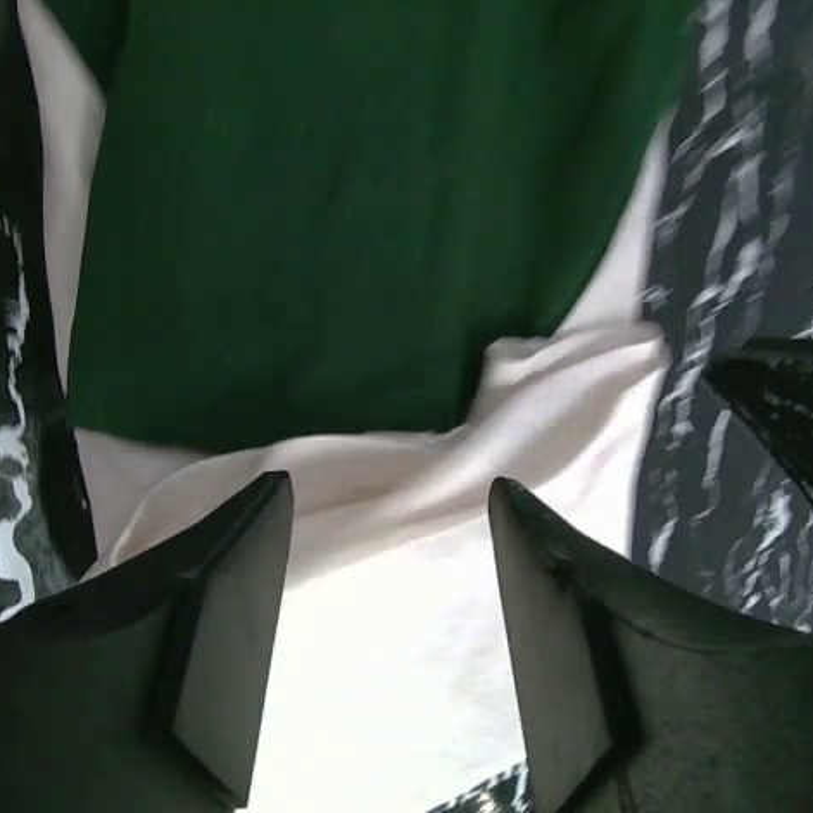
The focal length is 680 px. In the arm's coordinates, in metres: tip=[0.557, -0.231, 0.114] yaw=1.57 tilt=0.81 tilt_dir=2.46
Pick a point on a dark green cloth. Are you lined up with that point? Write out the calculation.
Dark green cloth: at (359, 183)
Where the gripper would land if lowered straight down: (254, 407)
Gap right in the image ~ 0.039 m
Gap up in the image ~ 0.070 m
Image right, in the arm's axes = (cos(yaw), sin(yaw)) = (cos(1.57), sin(1.57)) = (0.001, 1.000)
Image up, in the arm's axes = (-sin(yaw), cos(yaw)) = (-1.000, 0.001)
Move = gap right * image right + gap up * image up = 0.039 * (0.001, 1.000) + 0.070 * (-1.000, 0.001) = (-0.070, 0.039) m
Goal = tip + move = (0.557, -0.231) + (-0.070, 0.039) = (0.487, -0.192) m
Distance to move = sqrt((-0.070)**2 + 0.039**2) = 0.080 m
Lined up (within 0.02 m)? 0.080 >= 0.02, so no
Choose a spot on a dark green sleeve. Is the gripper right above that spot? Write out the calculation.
Dark green sleeve: at (95, 14)
Where the gripper would land if lowered straight down: (254, 407)
Gap right in the image ~ -0.036 m
Gap up in the image ~ 0.108 m
Image right, in the arm's axes = (cos(yaw), sin(yaw)) = (cos(1.57), sin(1.57)) = (0.001, 1.000)
Image up, in the arm's axes = (-sin(yaw), cos(yaw)) = (-1.000, 0.001)
Move = gap right * image right + gap up * image up = -0.036 * (0.001, 1.000) + 0.108 * (-1.000, 0.001) = (-0.108, -0.036) m
Goal = tip + move = (0.557, -0.231) + (-0.108, -0.036) = (0.449, -0.267) m
Distance to move = sqrt((-0.108)**2 + (-0.036)**2) = 0.114 m
Lined up (within 0.02 m)? 0.114 >= 0.02, so no
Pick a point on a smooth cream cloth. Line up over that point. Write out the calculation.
Smooth cream cloth: at (390, 696)
Where the gripper would land if lowered straight down: (254, 407)
Gap right in the image ~ 0.051 m
Gap up in the image ~ -0.129 m
Image right, in the arm's axes = (cos(yaw), sin(yaw)) = (cos(1.57), sin(1.57)) = (0.001, 1.000)
Image up, in the arm's axes = (-sin(yaw), cos(yaw)) = (-1.000, 0.001)
Move = gap right * image right + gap up * image up = 0.051 * (0.001, 1.000) + (-0.129) * (-1.000, 0.001) = (0.129, 0.051) m
Goal = tip + move = (0.557, -0.231) + (0.129, 0.051) = (0.686, -0.180) m
Distance to move = sqrt(0.129**2 + 0.051**2) = 0.139 m
Already lined up (within 0.02 m)? 0.139 >= 0.02, so no
